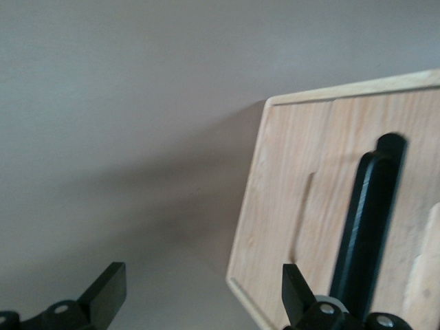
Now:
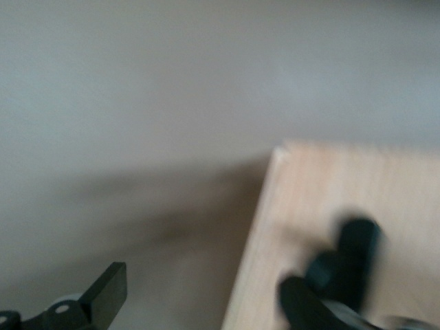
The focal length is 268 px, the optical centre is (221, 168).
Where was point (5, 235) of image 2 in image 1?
[43, 177]
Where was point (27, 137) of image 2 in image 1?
[51, 94]
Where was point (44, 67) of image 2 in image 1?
[58, 34]
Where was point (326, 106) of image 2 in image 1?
[312, 59]
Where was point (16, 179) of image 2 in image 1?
[46, 130]
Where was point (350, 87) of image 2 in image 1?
[334, 39]
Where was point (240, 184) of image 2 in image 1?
[236, 132]
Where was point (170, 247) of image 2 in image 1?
[178, 188]
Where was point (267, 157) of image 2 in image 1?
[259, 110]
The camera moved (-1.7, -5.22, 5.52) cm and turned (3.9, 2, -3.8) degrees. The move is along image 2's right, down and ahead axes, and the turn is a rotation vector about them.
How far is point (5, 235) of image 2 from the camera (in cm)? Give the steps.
Same point in image 1: (43, 177)
Lens distortion: small
Corrected for the turn = (43, 177) rotated by (-3.9, -2, 3.8) degrees = (28, 183)
Parallax in y = 183 - 235 = -52 px
Pixels from centre = 183 - 168 = 15 px
Depth = (focal length × move down - pixels from centre × move ahead) / parallax = (268 × (-5.22) - 15 × 5.52) / (-52) = (-1398.96 - 82.8) / (-52) = -1481.76 / (-52) = 28.5 cm
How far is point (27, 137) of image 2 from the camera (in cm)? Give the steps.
Same point in image 1: (51, 94)
Lens distortion: small
Corrected for the turn = (51, 94) rotated by (-3.9, -2, 3.8) degrees = (46, 100)
Parallax in y = 100 - 137 = -37 px
Pixels from centre = 100 - 168 = -68 px
Depth = (focal length × move down - pixels from centre × move ahead) / parallax = (268 × (-5.22) - (-68) × 5.52) / (-37) = (-1398.96 - (-375.36)) / (-37) = -1023.6 / (-37) = 27.7 cm
